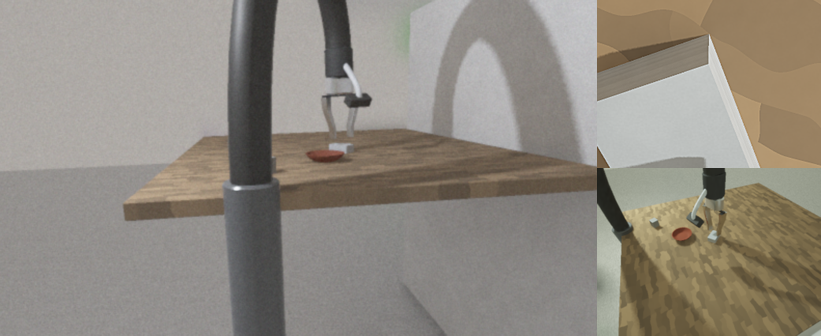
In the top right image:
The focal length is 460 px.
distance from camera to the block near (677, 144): 12.2 centimeters
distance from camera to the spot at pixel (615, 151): 12.3 centimeters
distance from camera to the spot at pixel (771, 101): 13.9 centimeters
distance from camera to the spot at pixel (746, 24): 12.9 centimeters
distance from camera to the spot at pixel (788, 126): 14.3 centimeters
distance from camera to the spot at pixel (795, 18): 12.8 centimeters
